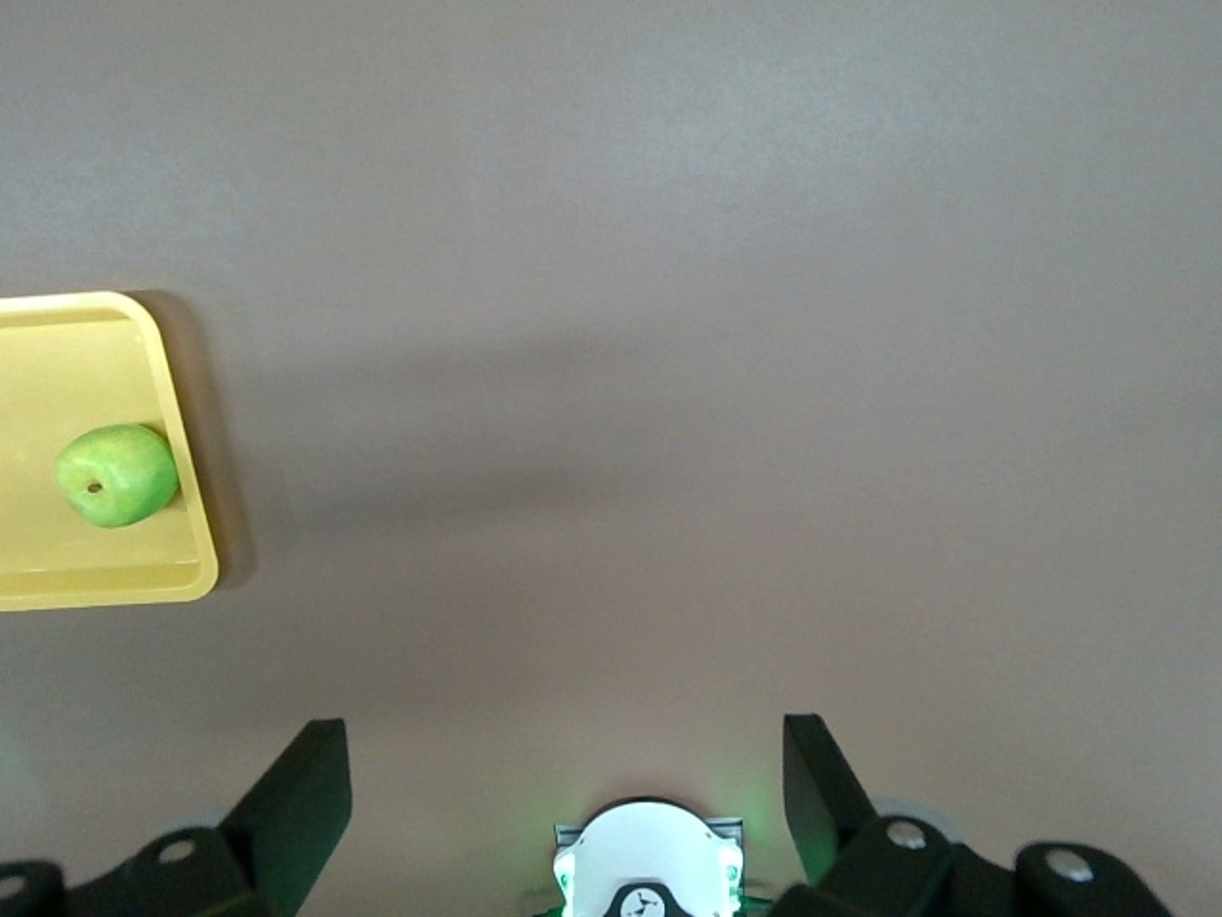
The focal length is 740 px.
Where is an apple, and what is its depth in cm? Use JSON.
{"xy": [117, 476], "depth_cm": 56.2}
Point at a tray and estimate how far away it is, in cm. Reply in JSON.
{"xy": [83, 354], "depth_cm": 59.7}
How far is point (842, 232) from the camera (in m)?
0.551
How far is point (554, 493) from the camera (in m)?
0.628
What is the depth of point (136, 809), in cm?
75.9
